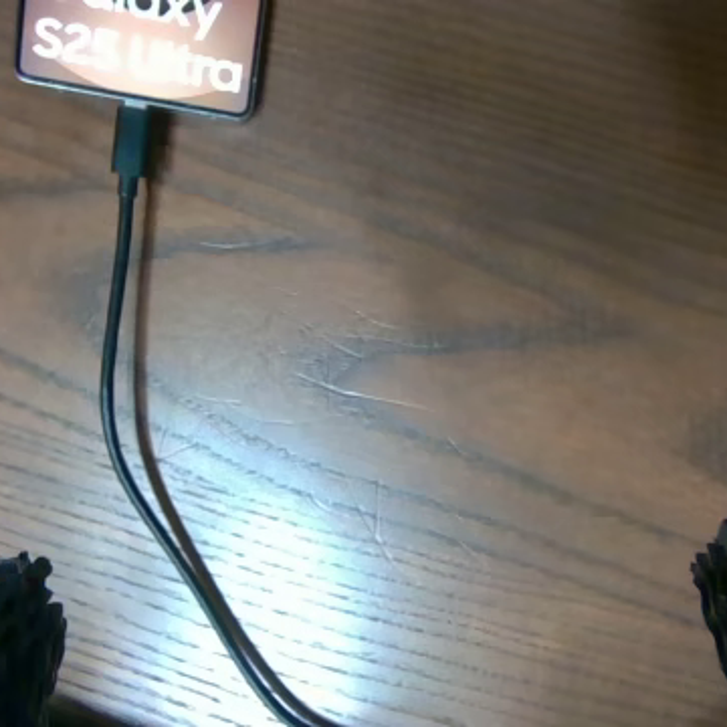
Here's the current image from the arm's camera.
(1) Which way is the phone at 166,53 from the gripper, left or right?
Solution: Left
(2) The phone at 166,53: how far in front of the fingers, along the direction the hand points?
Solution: About 0.18 m
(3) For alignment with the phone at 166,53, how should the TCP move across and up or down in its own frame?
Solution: 0.07 m left; 0.07 m up
